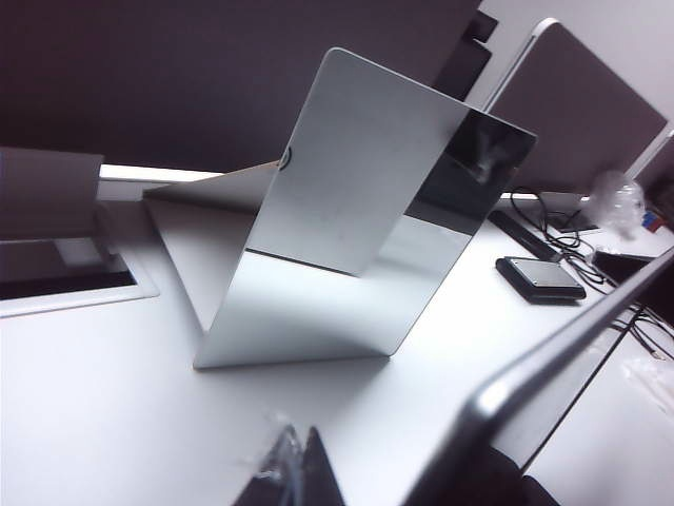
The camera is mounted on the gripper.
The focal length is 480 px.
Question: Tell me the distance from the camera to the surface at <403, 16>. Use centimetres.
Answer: 52.4 centimeters

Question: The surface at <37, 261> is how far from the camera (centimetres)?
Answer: 35.1 centimeters

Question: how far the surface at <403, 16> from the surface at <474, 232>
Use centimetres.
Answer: 28.8 centimeters

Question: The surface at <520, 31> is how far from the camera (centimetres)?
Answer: 241.9 centimeters

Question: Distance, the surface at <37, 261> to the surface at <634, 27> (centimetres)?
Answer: 243.6 centimeters

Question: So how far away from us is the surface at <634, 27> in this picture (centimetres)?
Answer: 204.3 centimeters

